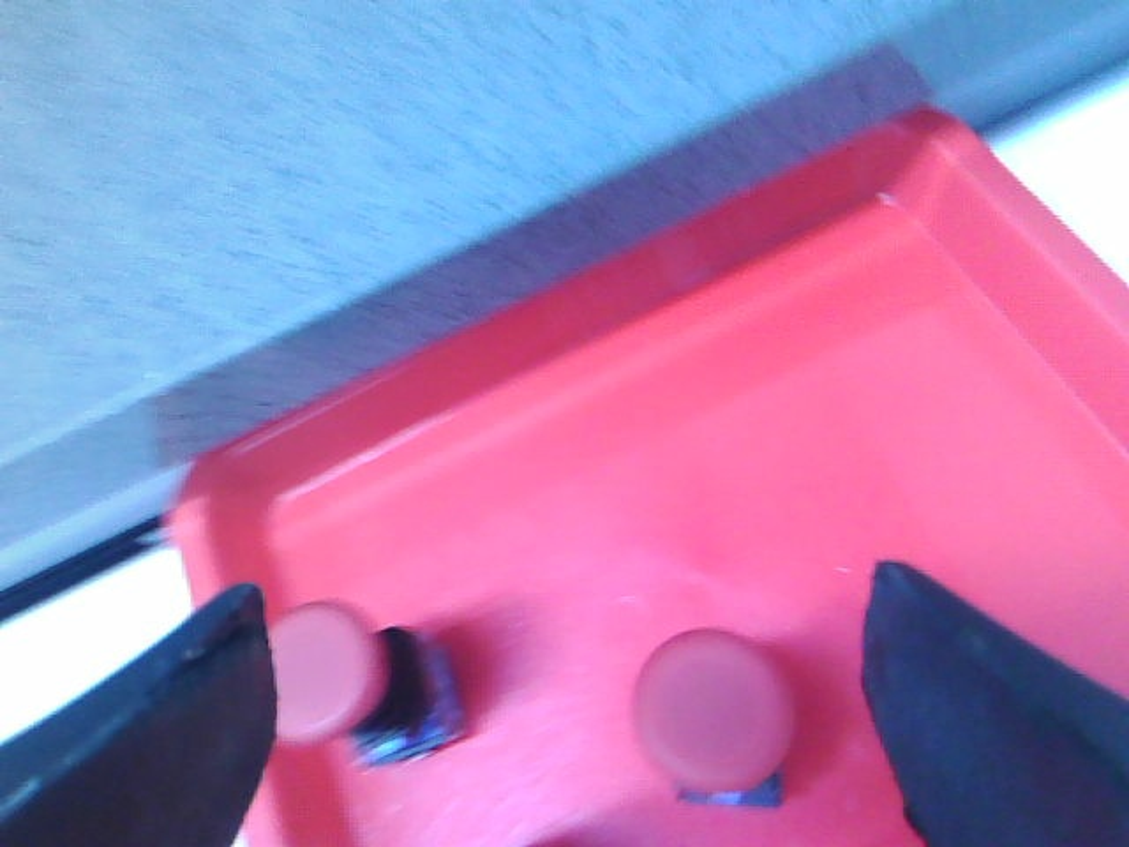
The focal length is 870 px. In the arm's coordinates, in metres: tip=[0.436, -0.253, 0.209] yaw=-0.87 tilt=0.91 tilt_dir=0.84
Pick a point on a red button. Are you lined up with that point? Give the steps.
Red button: pixel (715, 713)
Going straight down, the gripper lands at: (660, 767)
Offset right in the picture ≈ 0.014 m
Offset up in the picture ≈ 0.012 m
Picture right, in the arm's axes = (cos(yaw), sin(yaw)) = (cos(-0.87), sin(-0.87)) = (0.645, -0.764)
Picture up, in the arm's axes = (-sin(yaw), cos(yaw)) = (0.764, 0.645)
Move = offset right × picture right + offset up × picture up = 0.014 × (0.645, -0.764) + 0.012 × (0.764, 0.645) = (0.018, -0.003) m
Target = tip + move = (0.436, -0.253) + (0.018, -0.003) = (0.454, -0.256) m
Length of the move = √(0.018² + (-0.003)²) = 0.018 m
Lined up (within 0.02 m)? 0.018 < 0.02, so yes
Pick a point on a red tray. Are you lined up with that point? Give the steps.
Red tray: pixel (859, 366)
Going straight down, the gripper lands at: (660, 767)
Offset right in the picture ≈ 0.077 m
Offset up in the picture ≈ 0.143 m
Picture right, in the arm's axes = (cos(yaw), sin(yaw)) = (cos(-0.87), sin(-0.87)) = (0.645, -0.764)
Picture up, in the arm's axes = (-sin(yaw), cos(yaw)) = (0.764, 0.645)
Move = offset right × picture right + offset up × picture up = 0.077 × (0.645, -0.764) + 0.143 × (0.764, 0.645) = (0.159, 0.033) m
Target = tip + move = (0.436, -0.253) + (0.159, 0.033) = (0.595, -0.220) m
Length of the move = √(0.159² + 0.033²) = 0.162 m
Lined up (within 0.02 m)? 0.162 ≥ 0.02, so no
